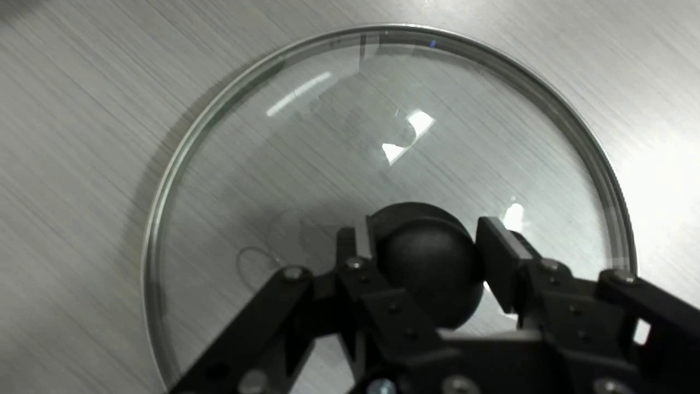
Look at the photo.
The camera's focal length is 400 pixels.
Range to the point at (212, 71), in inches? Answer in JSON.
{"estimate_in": 8.8}
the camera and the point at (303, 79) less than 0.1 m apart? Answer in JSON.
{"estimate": false}
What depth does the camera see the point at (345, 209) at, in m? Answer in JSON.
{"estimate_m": 0.217}
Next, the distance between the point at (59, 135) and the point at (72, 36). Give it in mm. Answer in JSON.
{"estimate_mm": 56}
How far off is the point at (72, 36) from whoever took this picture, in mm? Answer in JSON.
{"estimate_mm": 222}
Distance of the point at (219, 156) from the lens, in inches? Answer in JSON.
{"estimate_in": 8.4}
